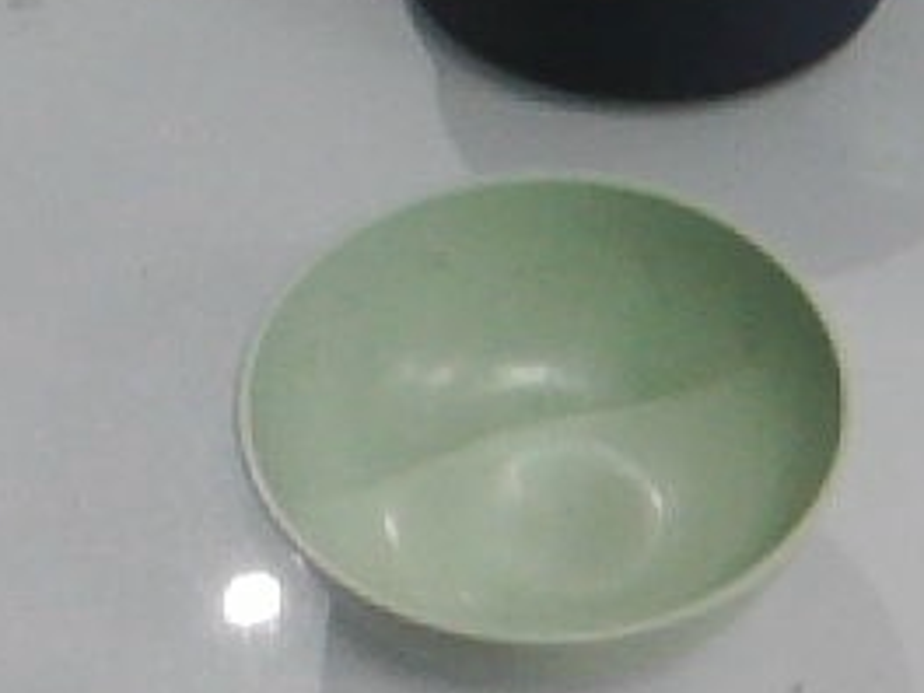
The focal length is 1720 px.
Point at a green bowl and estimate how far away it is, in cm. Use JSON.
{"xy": [547, 407], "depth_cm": 45.0}
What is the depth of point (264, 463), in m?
0.37
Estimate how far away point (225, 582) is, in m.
0.41
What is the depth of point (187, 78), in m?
0.52
